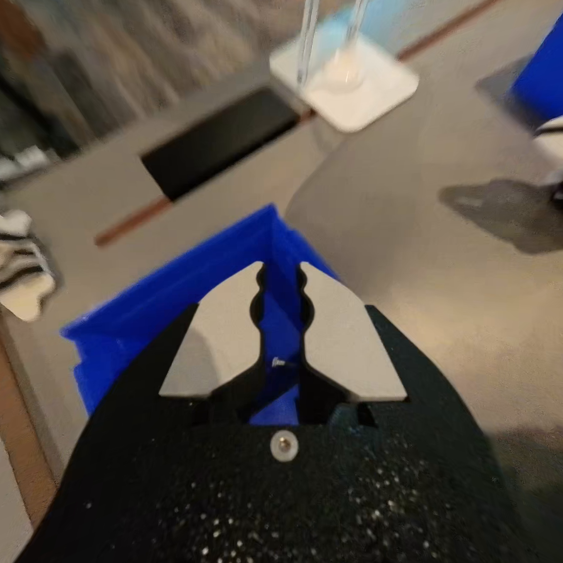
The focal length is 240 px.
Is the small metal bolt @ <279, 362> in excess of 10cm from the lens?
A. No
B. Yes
B.
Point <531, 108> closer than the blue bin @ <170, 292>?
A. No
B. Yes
A.
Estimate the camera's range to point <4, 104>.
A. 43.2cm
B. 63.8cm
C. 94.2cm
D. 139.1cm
D.
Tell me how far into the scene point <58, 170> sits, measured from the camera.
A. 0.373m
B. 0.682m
A.
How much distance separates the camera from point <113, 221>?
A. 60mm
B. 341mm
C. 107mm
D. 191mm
B.
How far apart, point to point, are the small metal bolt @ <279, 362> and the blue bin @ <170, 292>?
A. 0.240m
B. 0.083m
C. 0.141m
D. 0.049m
C.
